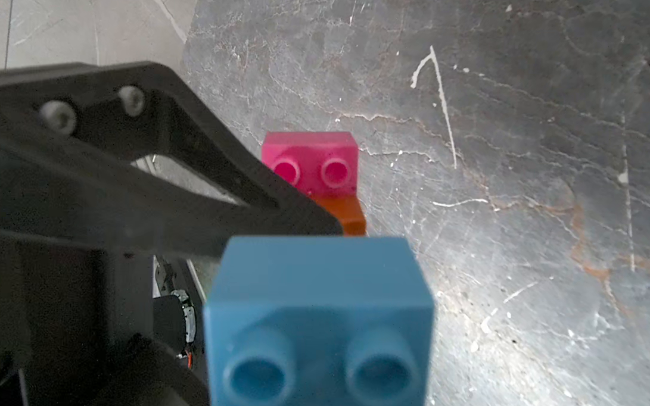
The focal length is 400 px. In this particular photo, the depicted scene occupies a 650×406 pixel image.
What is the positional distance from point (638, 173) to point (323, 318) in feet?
0.549

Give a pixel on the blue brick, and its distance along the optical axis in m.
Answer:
(318, 364), 0.063 m

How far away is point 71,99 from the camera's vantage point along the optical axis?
92mm

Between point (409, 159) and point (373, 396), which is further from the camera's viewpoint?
point (409, 159)

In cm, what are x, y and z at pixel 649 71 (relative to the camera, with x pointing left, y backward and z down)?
(-13.2, -15.9, -5.0)

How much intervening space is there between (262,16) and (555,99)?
0.904 feet

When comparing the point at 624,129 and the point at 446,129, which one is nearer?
the point at 624,129

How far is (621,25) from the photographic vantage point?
6.49 inches

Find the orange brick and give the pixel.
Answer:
(352, 219)

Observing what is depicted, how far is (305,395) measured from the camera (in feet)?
0.209

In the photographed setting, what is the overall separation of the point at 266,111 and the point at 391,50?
147 mm

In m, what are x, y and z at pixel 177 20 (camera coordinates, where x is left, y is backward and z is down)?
(0.213, -0.558, -0.247)

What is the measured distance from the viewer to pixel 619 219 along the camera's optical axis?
0.558ft

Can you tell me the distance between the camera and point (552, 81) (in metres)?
0.186

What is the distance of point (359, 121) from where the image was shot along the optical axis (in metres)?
0.278

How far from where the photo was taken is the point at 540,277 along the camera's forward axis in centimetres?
19.5

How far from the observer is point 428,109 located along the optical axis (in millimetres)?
237

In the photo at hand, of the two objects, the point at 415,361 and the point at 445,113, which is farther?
the point at 445,113

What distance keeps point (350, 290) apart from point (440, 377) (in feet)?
0.660
